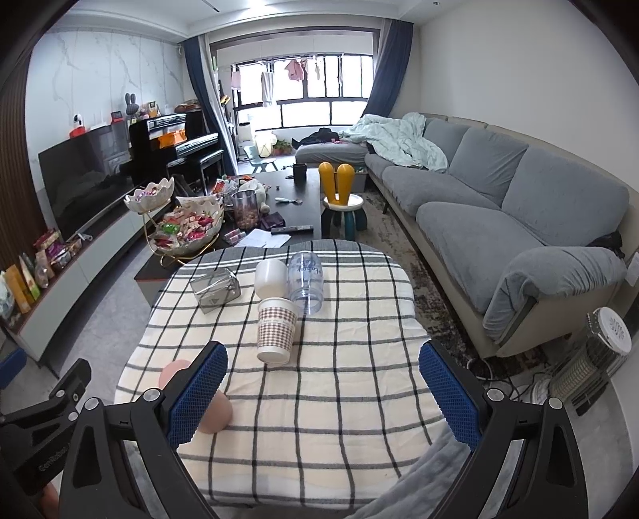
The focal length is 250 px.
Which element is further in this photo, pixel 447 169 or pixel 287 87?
pixel 287 87

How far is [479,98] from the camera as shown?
146.1 centimetres

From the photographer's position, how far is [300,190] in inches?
50.85

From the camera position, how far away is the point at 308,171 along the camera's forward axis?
1.585 m

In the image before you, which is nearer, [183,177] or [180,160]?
[180,160]

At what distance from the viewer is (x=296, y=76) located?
2.822 metres

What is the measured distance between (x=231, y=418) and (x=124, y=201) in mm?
729

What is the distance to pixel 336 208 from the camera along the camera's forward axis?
1444mm

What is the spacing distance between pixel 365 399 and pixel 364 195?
7.272ft

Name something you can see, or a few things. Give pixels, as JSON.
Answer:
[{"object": "grey sofa", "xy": [499, 208]}]

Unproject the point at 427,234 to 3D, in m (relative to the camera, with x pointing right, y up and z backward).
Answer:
(0.481, 0.186, -1.054)

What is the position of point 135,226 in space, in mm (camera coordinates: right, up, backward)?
(-1541, 398, -1569)

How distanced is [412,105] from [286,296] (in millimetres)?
3441

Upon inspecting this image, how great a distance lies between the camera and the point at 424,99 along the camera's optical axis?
8.066 feet

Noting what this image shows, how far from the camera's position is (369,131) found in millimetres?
2255

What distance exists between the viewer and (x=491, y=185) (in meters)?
1.238

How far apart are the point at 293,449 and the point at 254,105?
16.049ft

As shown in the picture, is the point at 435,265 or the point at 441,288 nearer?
the point at 435,265
